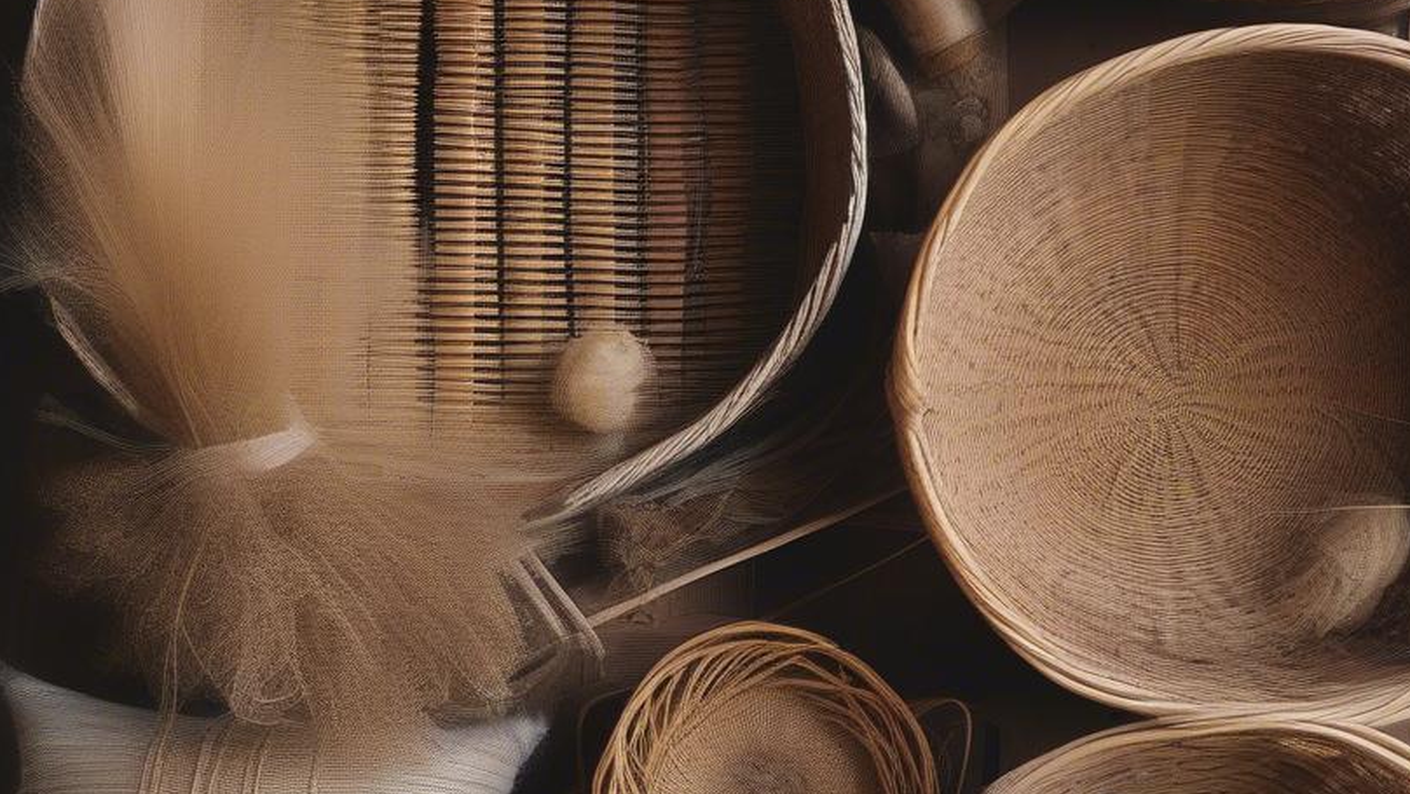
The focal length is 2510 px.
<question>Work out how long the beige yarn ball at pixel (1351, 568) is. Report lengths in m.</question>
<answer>I'd say 0.10 meters.</answer>
